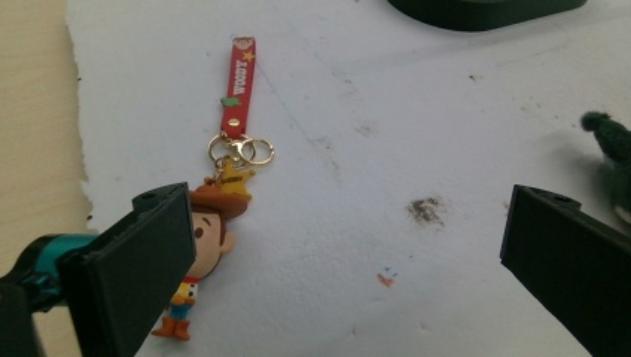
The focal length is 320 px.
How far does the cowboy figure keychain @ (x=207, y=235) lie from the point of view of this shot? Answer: 6.1 inches
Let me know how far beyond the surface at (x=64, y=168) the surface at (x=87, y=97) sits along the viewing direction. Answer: 1.2 inches
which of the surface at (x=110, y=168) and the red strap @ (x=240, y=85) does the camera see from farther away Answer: the red strap @ (x=240, y=85)
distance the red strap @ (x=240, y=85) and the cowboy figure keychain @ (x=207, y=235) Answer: 5.1 inches
